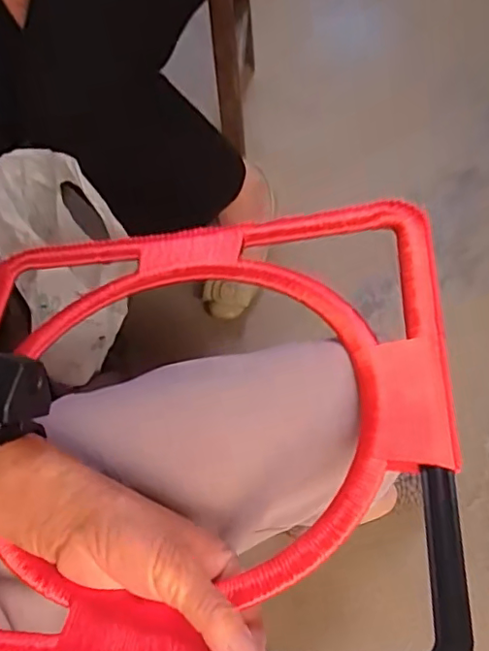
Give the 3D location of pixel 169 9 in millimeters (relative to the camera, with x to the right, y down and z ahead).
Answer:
(-93, -321, 751)

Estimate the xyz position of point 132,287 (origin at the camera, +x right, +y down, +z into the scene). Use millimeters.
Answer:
(-89, -17, 442)

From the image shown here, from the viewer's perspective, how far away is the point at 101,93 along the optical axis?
0.790 meters

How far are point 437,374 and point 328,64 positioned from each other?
3.356ft

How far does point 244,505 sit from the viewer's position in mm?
323

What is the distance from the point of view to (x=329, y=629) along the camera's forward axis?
0.727 metres

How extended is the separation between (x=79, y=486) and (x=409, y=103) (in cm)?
109.1

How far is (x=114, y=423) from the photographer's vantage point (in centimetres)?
33.3

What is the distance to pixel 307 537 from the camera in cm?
27.4

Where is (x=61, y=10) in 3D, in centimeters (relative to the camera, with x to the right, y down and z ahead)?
(-21.2, -31.9, 73.4)

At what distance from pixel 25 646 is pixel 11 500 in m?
0.079

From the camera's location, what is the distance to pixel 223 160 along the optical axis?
915mm

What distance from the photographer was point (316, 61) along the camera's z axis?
4.070 ft

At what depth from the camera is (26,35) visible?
29.11 inches

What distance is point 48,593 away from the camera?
263 millimetres
